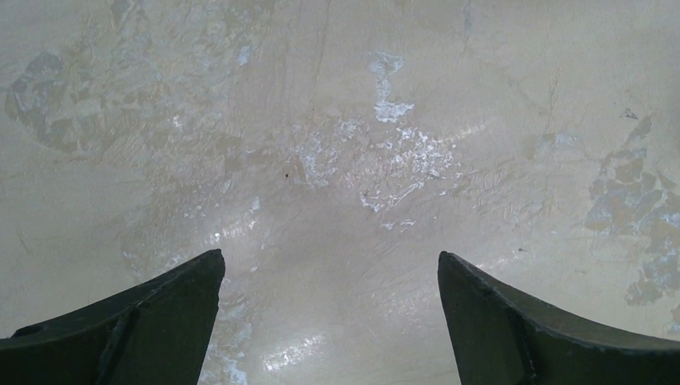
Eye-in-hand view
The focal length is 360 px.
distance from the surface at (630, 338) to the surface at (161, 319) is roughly 108 millimetres
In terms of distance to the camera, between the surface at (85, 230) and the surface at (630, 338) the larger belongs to the surface at (85, 230).
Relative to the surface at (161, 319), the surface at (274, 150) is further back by 194 millimetres.
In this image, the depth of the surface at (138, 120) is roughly 283 millimetres.
